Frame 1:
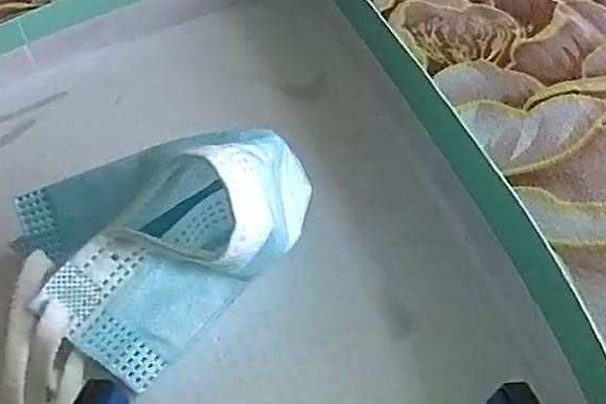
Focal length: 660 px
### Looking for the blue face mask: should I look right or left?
Left.

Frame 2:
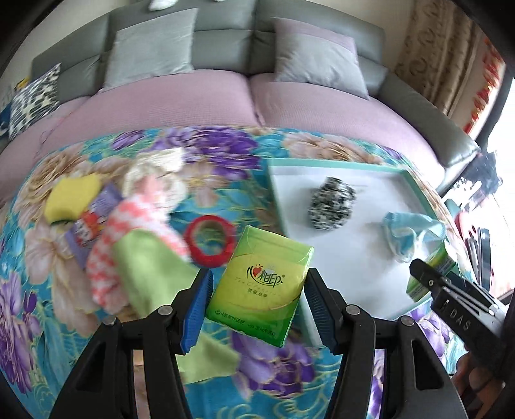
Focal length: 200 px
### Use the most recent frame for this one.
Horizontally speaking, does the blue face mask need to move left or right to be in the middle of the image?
Left.

